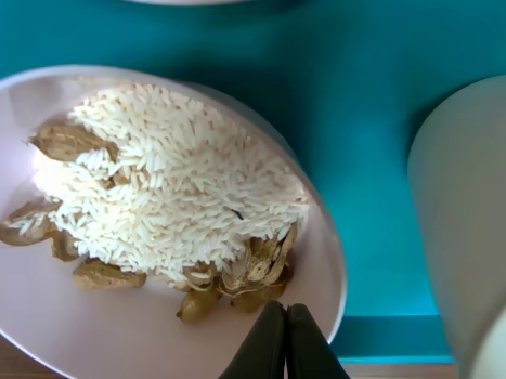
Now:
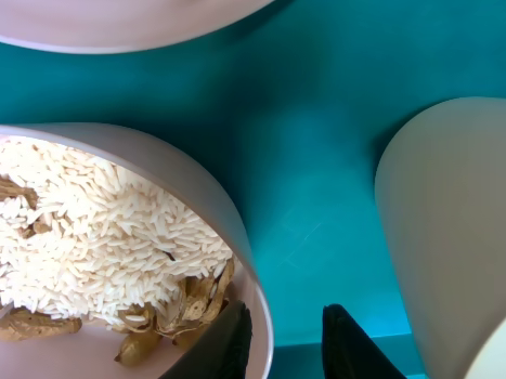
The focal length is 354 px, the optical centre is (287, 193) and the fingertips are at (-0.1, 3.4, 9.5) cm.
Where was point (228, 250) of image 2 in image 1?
[294, 213]
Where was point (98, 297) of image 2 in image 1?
[167, 251]
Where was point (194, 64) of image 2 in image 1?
[259, 20]
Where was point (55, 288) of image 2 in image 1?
[129, 240]
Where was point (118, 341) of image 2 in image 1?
[178, 299]
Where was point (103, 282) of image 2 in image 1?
[173, 237]
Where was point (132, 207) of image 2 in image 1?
[207, 163]
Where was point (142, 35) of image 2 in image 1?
out of view
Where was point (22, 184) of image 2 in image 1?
[104, 138]
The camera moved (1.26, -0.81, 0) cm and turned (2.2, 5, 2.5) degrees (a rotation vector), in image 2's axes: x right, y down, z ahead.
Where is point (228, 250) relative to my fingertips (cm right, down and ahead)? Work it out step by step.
In image 1: (294, 213)
Lens distortion: small
Corrected for the turn = (294, 213) rotated by (-2.2, -5, -2.5) degrees = (264, 227)
Parallax in x = 264 - 228 = 36 px
Pixels from centre = 264 - 287 = -23 px
Depth = (focal length * move right - pixels from centre * move ahead) / parallax = (354 * 1.26 - (-23) * 0) / 36 = (446.04 - 0) / 36 = 446.04 / 36 = 12.4 cm
Right of the camera = (x - centre x) * depth / focal length = (228 - 287) * 12.4 / 354 = -2.1 cm
Down from the camera = (y - centre y) * depth / focal length = (250 - 193) * 12.4 / 354 = 2.0 cm
From the fingertips = (right, down, depth) - fingertips = (-2.1, 2.0, 12.4) - (-0.1, 3.4, 9.5) = (-2.0, -1.4, 2.9) cm
Between the fingers? no
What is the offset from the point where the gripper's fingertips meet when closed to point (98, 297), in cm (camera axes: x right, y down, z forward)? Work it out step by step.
In image 1: (167, 251)
Lens distortion: small
Corrected for the turn = (167, 251) rotated by (-2.2, -5, -2.5) degrees = (133, 273)
Parallax in x = 133 - 98 = 35 px
Pixels from centre = 133 - 287 = -154 px
Depth = (focal length * move right - pixels from centre * move ahead) / parallax = (354 * 1.26 - (-154) * 0) / 35 = (446.04 - 0) / 35 = 446.04 / 35 = 12.7 cm
Right of the camera = (x - centre x) * depth / focal length = (98 - 287) * 12.7 / 354 = -6.8 cm
Down from the camera = (y - centre y) * depth / focal length = (297 - 193) * 12.7 / 354 = 3.7 cm
From the fingertips = (right, down, depth) - fingertips = (-6.8, 3.7, 12.7) - (-0.1, 3.4, 9.5) = (-6.7, 0.3, 3.2) cm
Between the fingers? no
